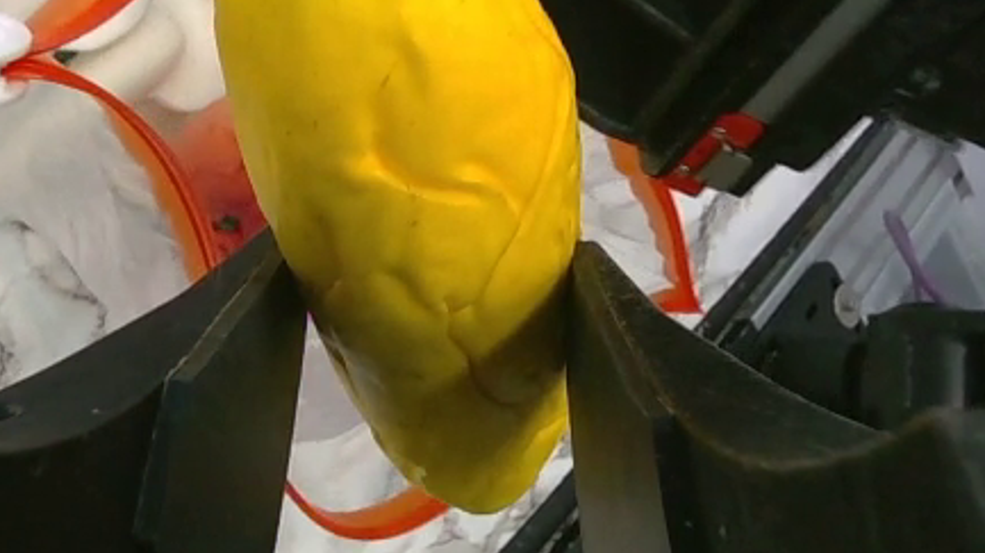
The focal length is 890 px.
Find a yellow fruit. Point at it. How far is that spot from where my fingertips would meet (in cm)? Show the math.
Where the fingertips would meet: at (429, 262), depth ~ 14.9 cm
Yellow fruit: at (399, 71), depth ~ 10.3 cm
Ahead = object depth - fingertip depth = 10.3 - 14.9 = -4.6 cm
Right of the fingertips ~ -0.2 cm
Down from the fingertips ~ -2.8 cm
Straight-line distance = sqrt(ahead**2 + right**2 + down**2) = sqrt((-4.6)**2 + (-0.2)**2 + (-2.8)**2) = 5.4 cm
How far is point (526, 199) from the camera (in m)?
0.116
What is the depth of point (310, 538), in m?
0.372
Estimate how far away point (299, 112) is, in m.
0.106
